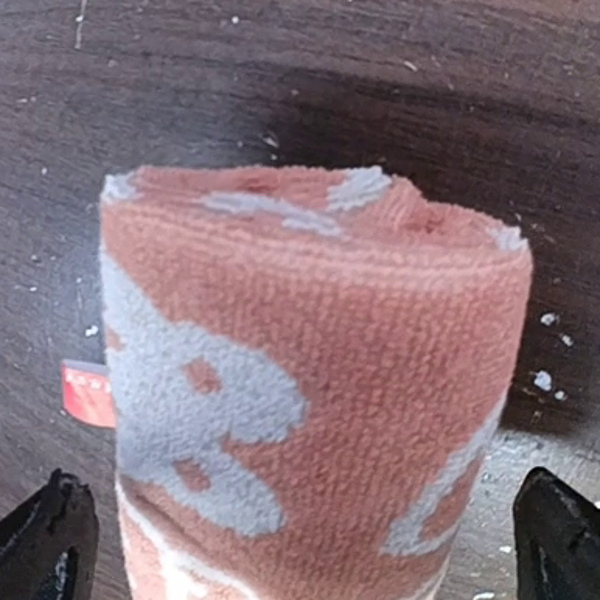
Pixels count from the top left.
### sideways + vertical offset from gripper axis to the cloth located at <311, 327>
right by 1 mm and up by 47 mm

### What depth would a depth sensor at the camera report for the cloth located at <311, 327>?
69 mm

